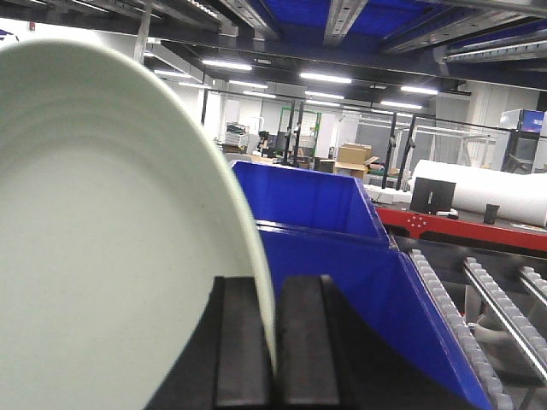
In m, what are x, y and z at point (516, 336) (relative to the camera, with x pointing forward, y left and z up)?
(0.911, -0.520, -0.311)

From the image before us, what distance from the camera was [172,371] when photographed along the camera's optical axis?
8.0 centimetres

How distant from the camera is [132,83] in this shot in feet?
0.49

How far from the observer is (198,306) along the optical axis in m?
0.16

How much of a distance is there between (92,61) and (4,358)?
13.0 cm

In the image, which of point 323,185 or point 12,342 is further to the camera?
point 323,185

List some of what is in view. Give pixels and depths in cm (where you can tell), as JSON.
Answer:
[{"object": "green plate", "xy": [110, 240], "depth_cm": 17.3}, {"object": "open blue bin", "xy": [315, 206], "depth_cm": 125.7}, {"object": "red beam", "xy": [479, 229]}]

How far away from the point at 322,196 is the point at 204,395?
1.19 meters

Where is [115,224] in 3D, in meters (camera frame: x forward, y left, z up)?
(0.172, 0.064, -0.013)

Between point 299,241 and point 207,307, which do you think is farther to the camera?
point 299,241

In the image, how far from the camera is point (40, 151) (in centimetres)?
18.1

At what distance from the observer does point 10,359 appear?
0.587 ft

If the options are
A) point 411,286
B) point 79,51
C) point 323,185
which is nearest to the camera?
point 79,51

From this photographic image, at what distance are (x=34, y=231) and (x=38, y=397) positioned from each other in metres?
0.07

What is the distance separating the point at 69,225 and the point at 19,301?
0.04 meters

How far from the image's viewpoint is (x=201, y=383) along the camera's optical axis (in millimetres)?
77

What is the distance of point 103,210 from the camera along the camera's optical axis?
0.17m

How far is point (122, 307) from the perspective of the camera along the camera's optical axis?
17.0 centimetres
